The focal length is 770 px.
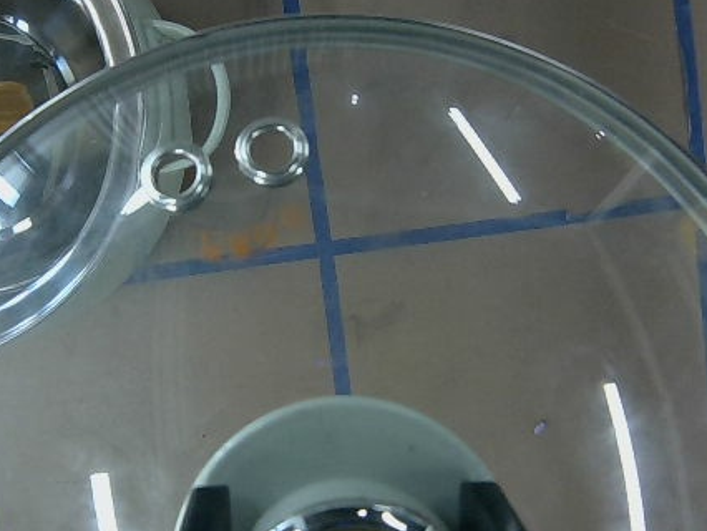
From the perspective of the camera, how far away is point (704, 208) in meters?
0.196

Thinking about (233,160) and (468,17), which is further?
(468,17)

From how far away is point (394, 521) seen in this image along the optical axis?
0.132 m

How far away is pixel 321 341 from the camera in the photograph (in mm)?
476

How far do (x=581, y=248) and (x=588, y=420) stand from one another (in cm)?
10.2

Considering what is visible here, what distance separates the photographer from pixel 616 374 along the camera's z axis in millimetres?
450

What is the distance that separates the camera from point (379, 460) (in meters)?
0.150

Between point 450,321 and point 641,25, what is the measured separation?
214 mm

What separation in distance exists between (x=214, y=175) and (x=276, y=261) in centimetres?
23.3

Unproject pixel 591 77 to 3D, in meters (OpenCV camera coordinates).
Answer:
(0.145, -0.116, 0.479)

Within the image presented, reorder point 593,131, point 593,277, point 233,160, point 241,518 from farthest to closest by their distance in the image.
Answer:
point 593,277
point 233,160
point 593,131
point 241,518

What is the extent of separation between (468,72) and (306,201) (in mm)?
230

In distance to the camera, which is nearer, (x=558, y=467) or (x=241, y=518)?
(x=241, y=518)

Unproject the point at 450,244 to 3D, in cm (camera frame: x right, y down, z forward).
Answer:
(5.9, -1.3, 47.6)

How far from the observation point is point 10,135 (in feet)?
0.606

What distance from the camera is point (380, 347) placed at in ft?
1.578

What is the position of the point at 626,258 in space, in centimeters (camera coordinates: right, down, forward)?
(14.7, -0.4, 42.9)

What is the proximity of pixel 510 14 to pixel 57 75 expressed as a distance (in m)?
0.272

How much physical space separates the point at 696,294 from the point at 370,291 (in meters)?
0.179

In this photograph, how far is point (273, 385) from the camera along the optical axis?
47.4 centimetres

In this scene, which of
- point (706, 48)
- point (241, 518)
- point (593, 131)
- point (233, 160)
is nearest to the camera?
point (241, 518)

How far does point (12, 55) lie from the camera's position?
0.422 meters

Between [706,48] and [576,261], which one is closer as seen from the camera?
[576,261]
